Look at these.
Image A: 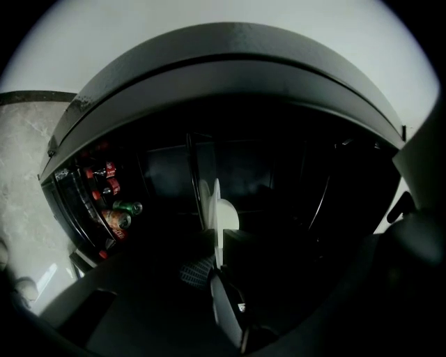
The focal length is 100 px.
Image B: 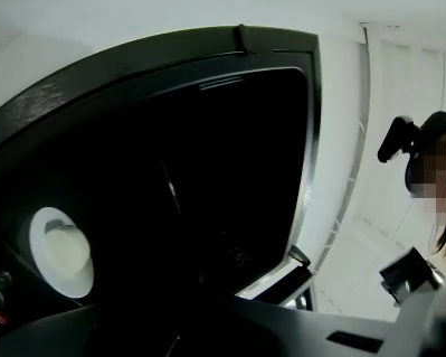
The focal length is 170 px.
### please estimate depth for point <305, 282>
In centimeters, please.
26.4 centimetres

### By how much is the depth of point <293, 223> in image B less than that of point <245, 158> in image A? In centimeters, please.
9.9 centimetres

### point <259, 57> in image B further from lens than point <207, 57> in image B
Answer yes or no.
yes

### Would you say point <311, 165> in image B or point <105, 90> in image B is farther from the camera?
point <311, 165> in image B

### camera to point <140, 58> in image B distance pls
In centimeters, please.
8.0 centimetres

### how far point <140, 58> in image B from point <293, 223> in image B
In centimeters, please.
25.3 centimetres

